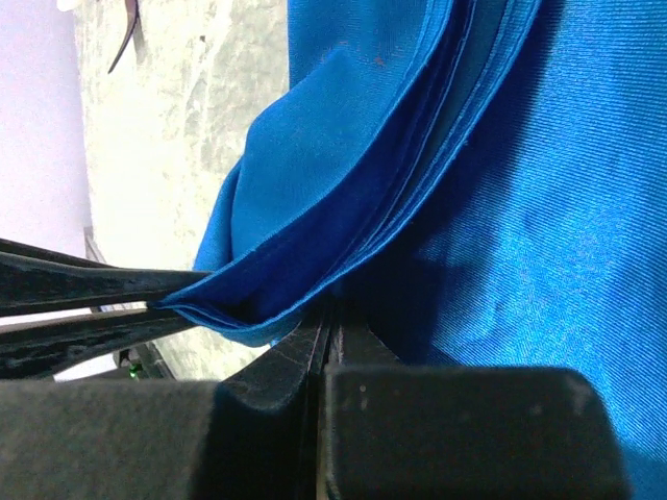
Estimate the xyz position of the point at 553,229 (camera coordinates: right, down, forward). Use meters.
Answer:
(0.047, -0.004, 0.093)

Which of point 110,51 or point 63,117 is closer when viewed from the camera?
point 110,51

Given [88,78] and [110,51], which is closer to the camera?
[110,51]

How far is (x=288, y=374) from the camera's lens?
81 mm

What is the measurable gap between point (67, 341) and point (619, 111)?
121 millimetres

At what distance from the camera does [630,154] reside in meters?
0.080

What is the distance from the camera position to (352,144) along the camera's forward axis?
0.122m

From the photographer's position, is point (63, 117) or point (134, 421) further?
point (63, 117)

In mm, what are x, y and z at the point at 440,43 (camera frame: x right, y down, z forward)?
(24, -47, 101)

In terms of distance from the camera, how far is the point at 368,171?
112 millimetres

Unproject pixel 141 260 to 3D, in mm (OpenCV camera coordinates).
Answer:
(-168, 9, 404)

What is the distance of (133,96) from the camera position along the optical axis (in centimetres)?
35.0

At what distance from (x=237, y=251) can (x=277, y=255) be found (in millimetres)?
33

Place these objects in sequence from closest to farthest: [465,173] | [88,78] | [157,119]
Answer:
[465,173] → [157,119] → [88,78]

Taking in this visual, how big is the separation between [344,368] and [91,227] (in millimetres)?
653

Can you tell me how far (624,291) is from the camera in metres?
0.084

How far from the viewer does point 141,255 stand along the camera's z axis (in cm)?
40.0

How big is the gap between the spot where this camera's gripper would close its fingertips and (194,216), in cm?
15.7

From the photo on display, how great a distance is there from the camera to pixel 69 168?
56.5cm

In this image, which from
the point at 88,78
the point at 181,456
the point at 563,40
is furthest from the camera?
the point at 88,78

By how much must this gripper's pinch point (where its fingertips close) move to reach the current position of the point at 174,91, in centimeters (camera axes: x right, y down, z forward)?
(-9.7, -11.4, 12.6)

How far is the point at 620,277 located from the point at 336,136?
3.09 inches

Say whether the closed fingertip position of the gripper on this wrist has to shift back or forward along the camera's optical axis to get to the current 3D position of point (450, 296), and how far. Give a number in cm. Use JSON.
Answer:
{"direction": "back", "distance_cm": 3.2}

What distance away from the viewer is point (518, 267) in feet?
0.332

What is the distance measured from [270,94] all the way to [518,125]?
0.118 m

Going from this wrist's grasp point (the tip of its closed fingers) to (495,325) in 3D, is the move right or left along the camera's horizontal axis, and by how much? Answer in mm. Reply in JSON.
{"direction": "right", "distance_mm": 38}
